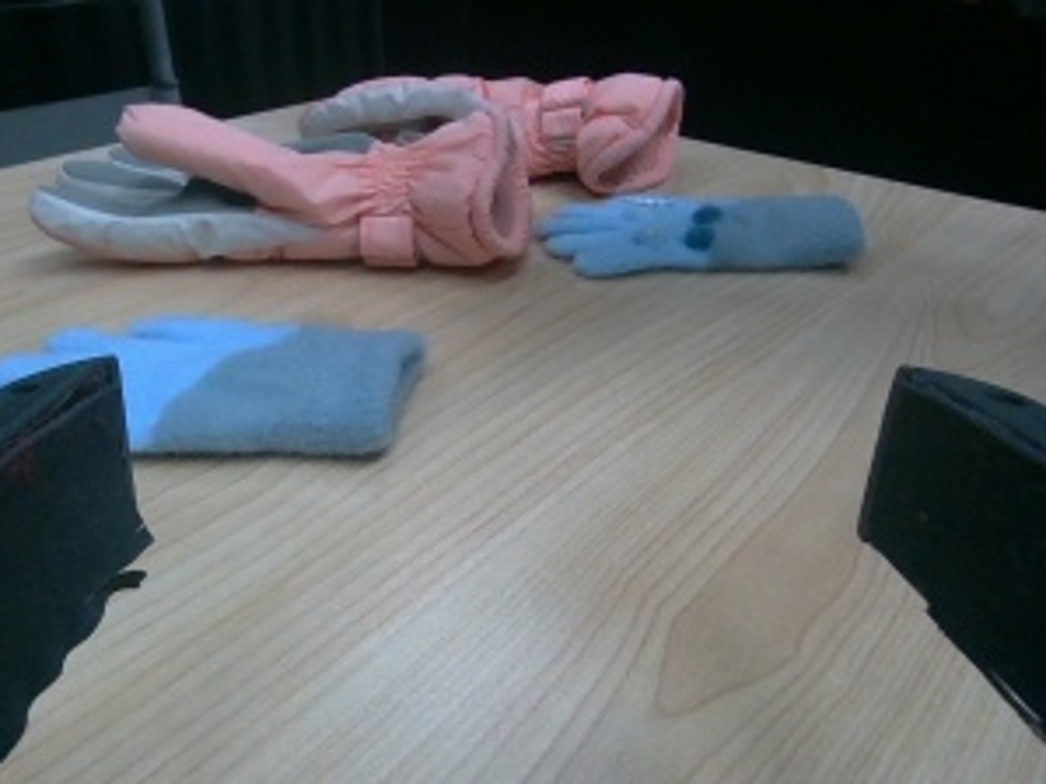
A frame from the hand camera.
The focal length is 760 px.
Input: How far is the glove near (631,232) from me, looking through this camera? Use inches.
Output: 13.0
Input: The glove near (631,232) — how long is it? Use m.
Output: 0.129
